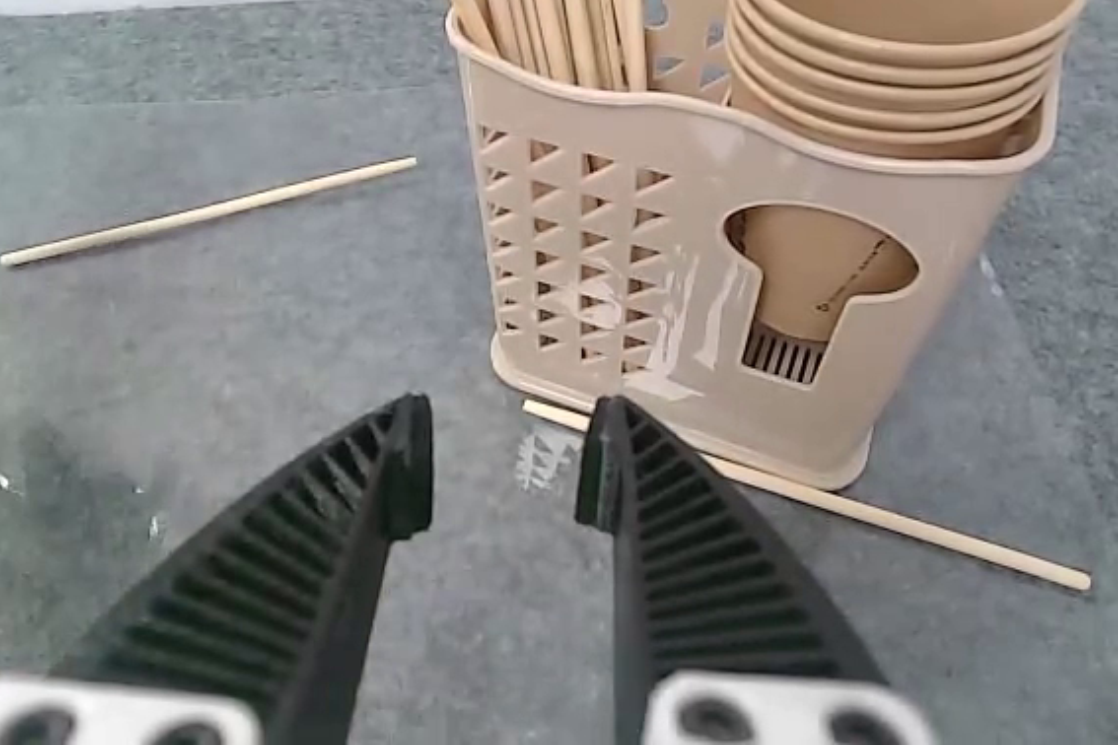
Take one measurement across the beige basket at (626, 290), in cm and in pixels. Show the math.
Actual span: about 13.6 cm
Opposite edges: (465, 103), (945, 300)
Span in the image = sqrt((945 - 465)^2 + (300 - 103)^2) = 519 px
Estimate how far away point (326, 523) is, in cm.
10.1
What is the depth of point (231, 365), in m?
0.359
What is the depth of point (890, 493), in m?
0.310
